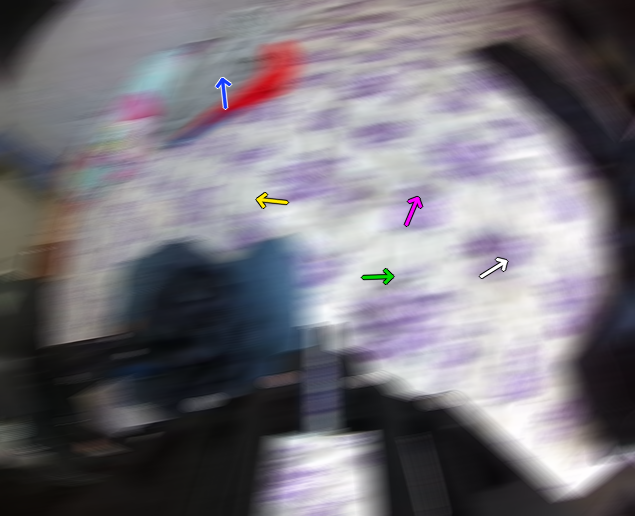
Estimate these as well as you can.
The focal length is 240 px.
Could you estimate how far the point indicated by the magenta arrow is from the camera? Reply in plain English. It's 18.4 cm away.
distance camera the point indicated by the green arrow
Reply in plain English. Roughly 17.6 cm.
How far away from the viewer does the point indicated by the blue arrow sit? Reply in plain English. Maybe 24.5 cm.
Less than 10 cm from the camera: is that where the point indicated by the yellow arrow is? no
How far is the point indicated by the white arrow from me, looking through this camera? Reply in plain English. Roughly 14.7 cm from the viewpoint.
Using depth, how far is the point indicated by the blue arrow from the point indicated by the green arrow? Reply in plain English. About 33.6 cm, straight-line.
